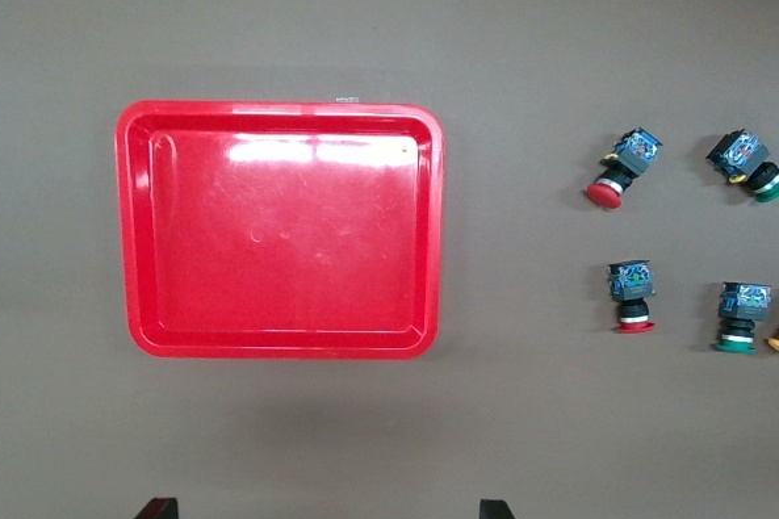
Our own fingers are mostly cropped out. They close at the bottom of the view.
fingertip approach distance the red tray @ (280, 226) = 401 millimetres
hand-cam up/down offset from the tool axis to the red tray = Up by 127 millimetres
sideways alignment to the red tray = Left by 80 millimetres
